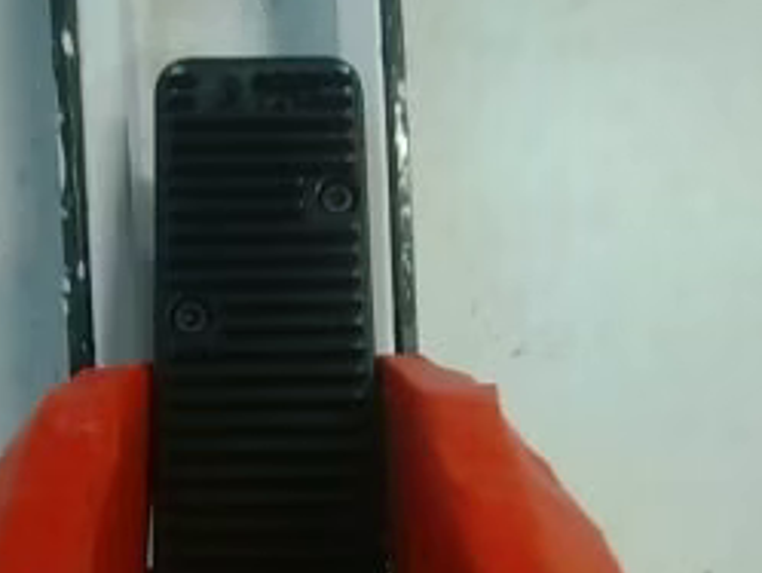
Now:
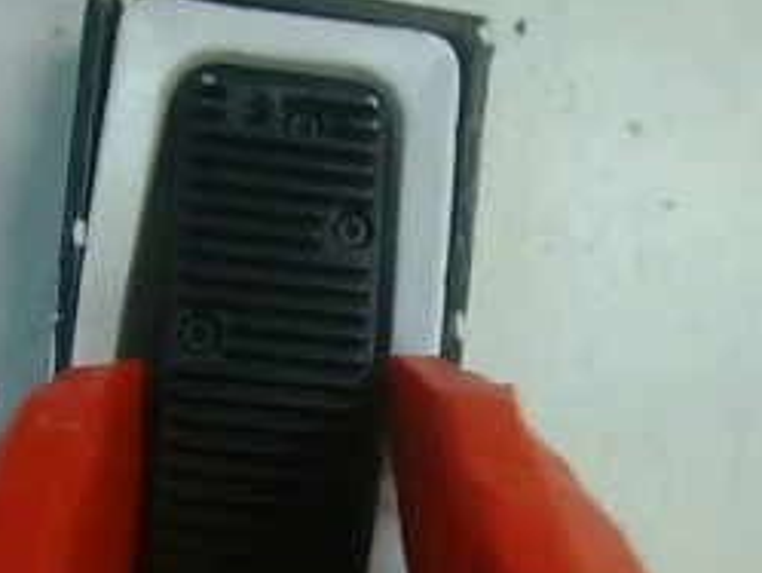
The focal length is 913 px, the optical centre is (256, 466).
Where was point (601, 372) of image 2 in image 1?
[544, 156]
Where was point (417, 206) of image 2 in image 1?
out of view
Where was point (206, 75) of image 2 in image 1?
out of view
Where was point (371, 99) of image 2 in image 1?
out of view
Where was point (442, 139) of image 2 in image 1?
out of view
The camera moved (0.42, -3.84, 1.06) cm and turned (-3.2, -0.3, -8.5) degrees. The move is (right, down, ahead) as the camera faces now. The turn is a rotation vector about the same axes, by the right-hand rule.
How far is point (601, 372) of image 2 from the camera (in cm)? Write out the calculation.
Same point in image 1: (544, 156)
Lens distortion: small
Corrected for the turn = (544, 156) rotated by (3.2, 0.3, 8.5) degrees = (602, 145)
Parallax in y = 145 - 372 = -227 px
Pixels from centre = 145 - 466 = -321 px
Depth = (focal length * move down - pixels from centre * move ahead) / parallax = (913 * (-3.84) - (-321) * 1.06) / (-227) = (-3505.92 - (-340.26)) / (-227) = -3165.66 / (-227) = 13.9 cm
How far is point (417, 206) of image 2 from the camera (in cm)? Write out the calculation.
Same point in image 1: out of view, so can't triangulate
Depth by eye ~ 11.3 cm
